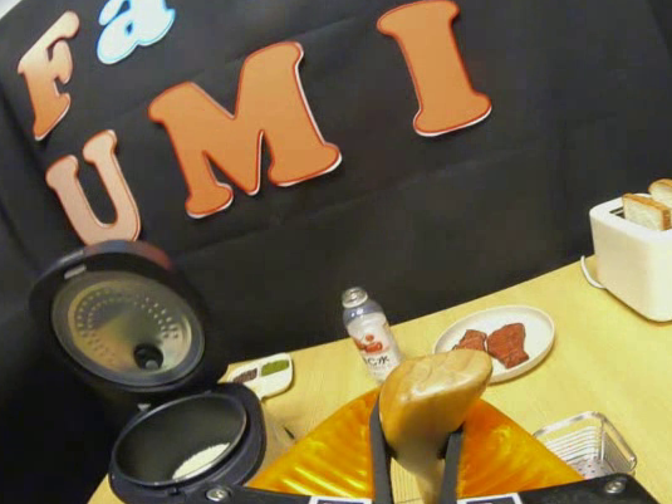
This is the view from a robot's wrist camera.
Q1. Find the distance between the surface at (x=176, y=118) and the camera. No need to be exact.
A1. 0.78 m, roughly.

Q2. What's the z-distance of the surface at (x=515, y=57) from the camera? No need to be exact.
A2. Roughly 0.66 m from the viewpoint.

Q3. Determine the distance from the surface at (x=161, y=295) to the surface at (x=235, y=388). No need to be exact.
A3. ~0.17 m

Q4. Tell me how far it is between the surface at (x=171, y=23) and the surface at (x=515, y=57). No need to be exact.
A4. Just about 0.76 m.

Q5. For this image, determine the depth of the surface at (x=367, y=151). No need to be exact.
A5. Looks like 0.77 m.

